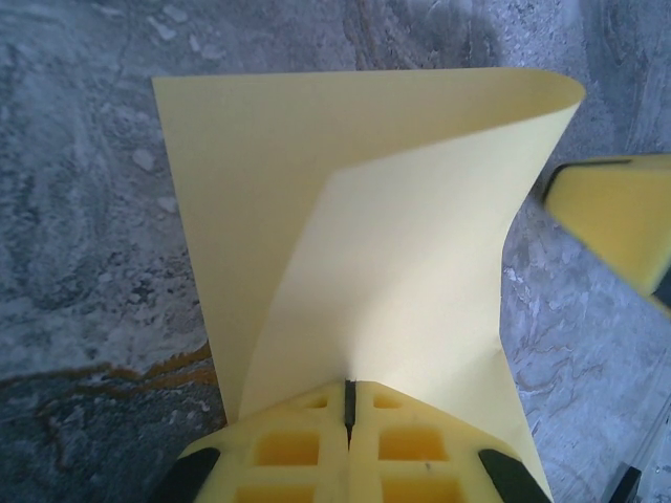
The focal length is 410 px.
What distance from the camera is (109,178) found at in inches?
1.67

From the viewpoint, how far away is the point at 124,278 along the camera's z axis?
46 mm

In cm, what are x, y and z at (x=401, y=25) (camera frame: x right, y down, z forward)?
(0.9, -3.5, 6.3)

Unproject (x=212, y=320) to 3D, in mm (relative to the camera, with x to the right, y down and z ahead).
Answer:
(-20, 11, 64)

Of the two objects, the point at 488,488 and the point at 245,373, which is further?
the point at 245,373

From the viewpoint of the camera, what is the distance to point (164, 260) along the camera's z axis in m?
0.05

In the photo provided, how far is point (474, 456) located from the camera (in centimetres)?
6.0

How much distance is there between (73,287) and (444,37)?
0.07 m

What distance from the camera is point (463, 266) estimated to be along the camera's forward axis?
11.6cm

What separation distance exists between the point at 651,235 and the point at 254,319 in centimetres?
10.7

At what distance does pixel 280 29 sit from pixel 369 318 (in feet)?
0.21

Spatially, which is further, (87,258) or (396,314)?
(396,314)

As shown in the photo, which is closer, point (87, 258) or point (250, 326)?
point (87, 258)

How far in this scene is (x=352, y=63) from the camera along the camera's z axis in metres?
0.06

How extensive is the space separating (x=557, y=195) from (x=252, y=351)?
112 millimetres

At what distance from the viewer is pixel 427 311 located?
11.0 cm

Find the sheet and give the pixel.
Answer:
(398, 241)

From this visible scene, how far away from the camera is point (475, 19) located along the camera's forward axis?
0.250ft
